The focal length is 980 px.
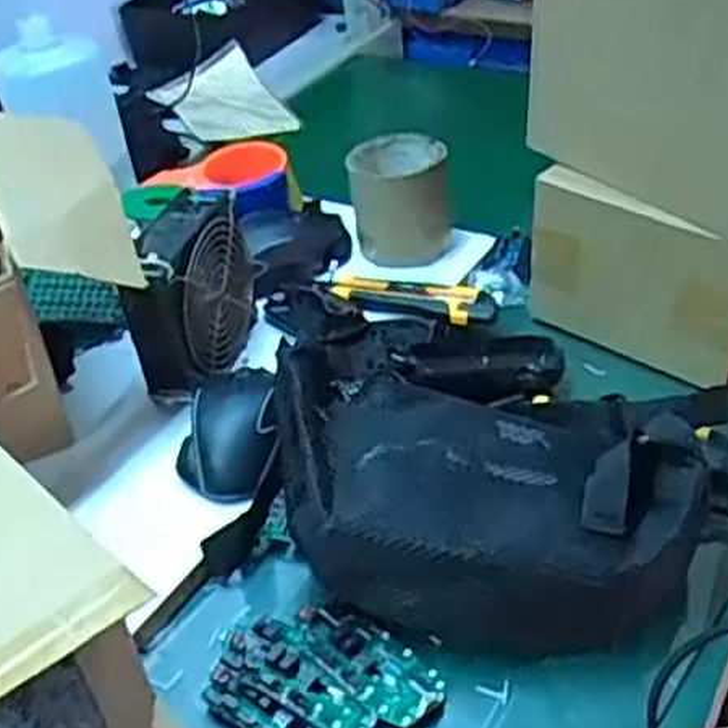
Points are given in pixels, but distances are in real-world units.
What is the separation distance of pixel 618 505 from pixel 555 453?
0.066 metres

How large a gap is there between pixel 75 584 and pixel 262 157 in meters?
0.518

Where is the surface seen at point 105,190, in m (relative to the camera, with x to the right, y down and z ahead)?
(-0.174, -0.117, 0.662)

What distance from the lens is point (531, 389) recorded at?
0.680 m

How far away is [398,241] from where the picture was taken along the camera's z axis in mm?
841

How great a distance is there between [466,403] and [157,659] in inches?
9.46

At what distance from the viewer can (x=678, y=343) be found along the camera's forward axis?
2.293 feet

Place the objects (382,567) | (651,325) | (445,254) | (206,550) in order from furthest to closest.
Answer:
(445,254) → (651,325) → (206,550) → (382,567)

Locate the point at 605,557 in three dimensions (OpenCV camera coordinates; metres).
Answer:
(0.128, 0.102, 0.517)

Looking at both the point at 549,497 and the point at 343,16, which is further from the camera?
the point at 343,16

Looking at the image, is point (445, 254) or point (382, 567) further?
point (445, 254)

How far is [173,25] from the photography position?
1.289m

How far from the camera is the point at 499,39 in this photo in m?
1.375

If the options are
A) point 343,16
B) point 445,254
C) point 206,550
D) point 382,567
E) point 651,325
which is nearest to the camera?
point 382,567

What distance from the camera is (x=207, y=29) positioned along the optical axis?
1250mm

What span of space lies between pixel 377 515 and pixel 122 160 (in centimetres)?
53.5

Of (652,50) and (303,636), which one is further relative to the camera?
(652,50)

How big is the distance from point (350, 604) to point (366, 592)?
14 mm

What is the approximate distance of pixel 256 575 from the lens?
0.607m

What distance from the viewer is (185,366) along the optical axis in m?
0.702

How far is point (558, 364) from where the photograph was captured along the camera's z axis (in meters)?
0.699

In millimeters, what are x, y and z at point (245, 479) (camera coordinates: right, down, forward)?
(-75, 73, 627)

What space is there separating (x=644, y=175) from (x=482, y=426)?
1.411 ft
